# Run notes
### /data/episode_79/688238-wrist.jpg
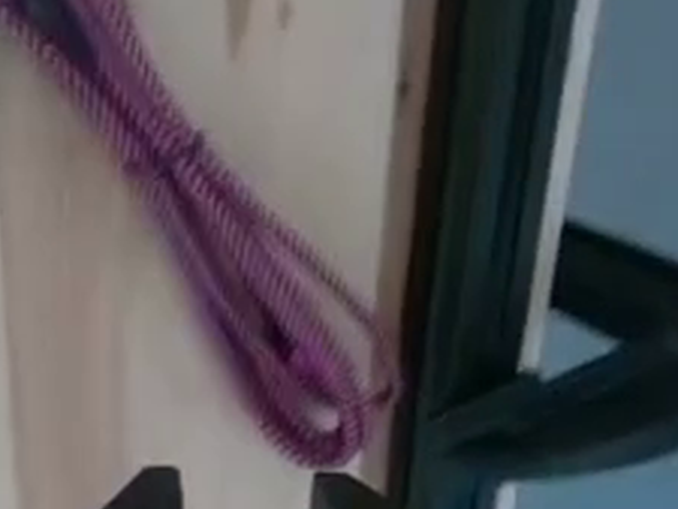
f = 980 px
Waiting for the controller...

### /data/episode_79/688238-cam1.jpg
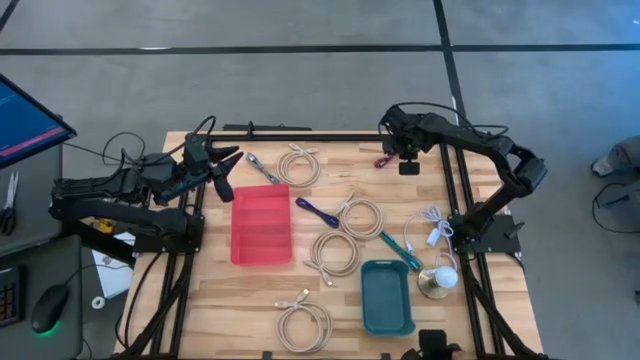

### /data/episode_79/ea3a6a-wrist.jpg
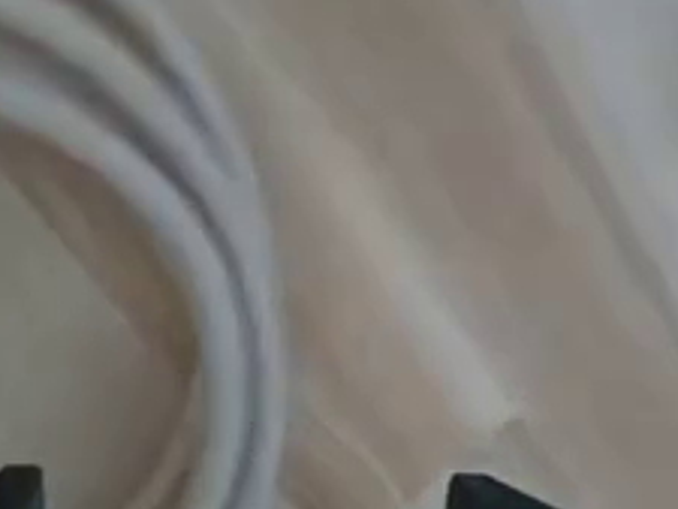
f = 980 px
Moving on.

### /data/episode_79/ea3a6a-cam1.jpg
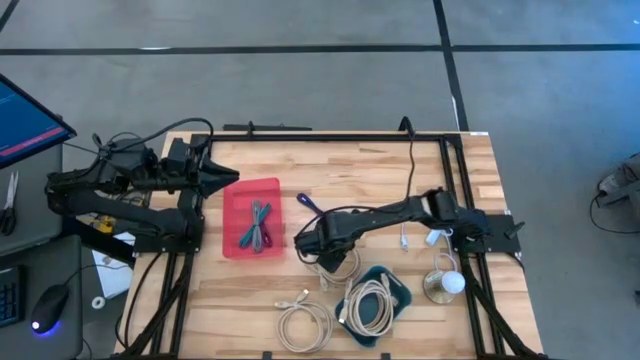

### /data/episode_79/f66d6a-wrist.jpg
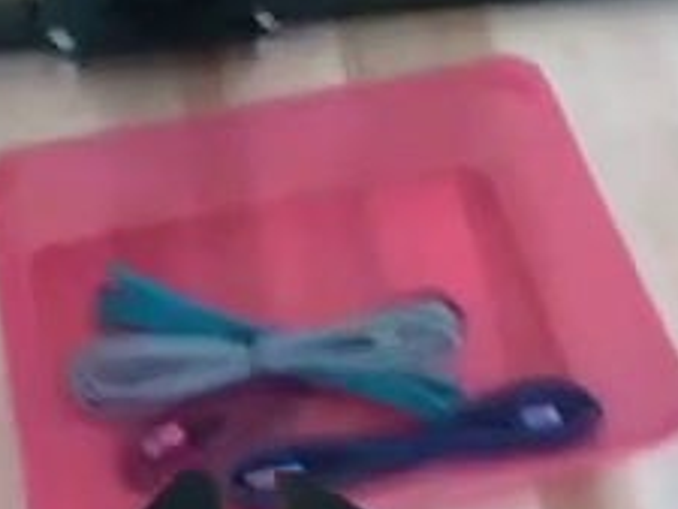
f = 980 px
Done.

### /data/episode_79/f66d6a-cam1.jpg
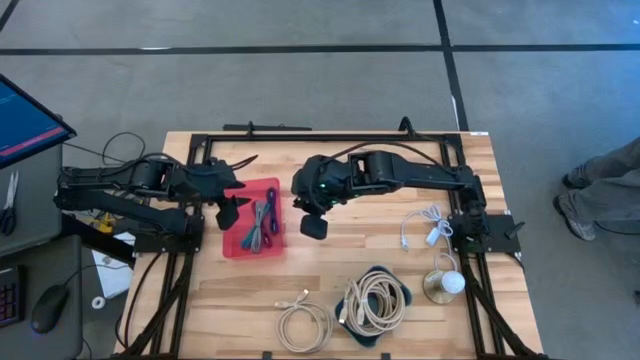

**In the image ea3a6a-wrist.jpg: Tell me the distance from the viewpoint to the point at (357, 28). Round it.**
16 cm

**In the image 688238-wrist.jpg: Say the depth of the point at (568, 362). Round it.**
25 cm

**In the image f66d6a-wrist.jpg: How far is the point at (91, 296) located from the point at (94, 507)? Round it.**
10 cm

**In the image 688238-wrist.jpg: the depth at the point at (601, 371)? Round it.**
25 cm

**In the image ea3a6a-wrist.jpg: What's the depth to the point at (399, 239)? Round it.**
18 cm

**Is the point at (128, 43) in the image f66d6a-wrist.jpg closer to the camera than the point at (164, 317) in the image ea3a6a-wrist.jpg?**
No

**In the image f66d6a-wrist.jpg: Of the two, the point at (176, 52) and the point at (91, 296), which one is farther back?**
The point at (176, 52)

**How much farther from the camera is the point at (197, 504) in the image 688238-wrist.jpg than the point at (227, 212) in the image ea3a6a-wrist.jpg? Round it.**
7 cm

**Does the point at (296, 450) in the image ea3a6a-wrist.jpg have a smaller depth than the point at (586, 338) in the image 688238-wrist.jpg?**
Yes

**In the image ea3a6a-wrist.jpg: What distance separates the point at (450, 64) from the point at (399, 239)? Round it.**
3 cm

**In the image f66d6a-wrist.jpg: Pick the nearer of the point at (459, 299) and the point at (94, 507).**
The point at (94, 507)

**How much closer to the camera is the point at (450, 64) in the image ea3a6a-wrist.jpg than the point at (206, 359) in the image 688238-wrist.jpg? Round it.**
5 cm

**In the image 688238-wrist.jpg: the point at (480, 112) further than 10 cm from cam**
Yes

